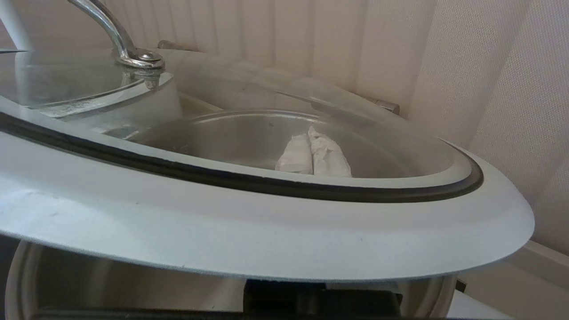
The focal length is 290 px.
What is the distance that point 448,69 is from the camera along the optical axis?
12.26 inches

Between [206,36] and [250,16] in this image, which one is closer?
[250,16]

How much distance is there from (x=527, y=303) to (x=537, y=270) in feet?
0.129

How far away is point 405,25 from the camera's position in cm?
32.5

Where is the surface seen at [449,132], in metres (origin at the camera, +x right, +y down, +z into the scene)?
(0.193, -0.033, 0.334)

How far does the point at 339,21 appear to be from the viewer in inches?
14.82

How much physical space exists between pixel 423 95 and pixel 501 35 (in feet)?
0.300

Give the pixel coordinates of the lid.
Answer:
(266,222)

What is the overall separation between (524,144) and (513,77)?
7.0 centimetres

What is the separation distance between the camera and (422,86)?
33.6cm

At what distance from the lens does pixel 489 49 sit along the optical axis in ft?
0.918

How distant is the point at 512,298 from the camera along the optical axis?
275mm

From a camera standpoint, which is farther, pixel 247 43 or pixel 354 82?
pixel 247 43

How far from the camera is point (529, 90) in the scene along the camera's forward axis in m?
0.270

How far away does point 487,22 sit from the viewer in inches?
10.77

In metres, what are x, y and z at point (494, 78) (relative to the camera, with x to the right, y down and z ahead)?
(0.211, -0.082, 0.285)

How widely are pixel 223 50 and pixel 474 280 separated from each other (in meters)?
0.532

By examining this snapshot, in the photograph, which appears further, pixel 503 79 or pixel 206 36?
pixel 206 36
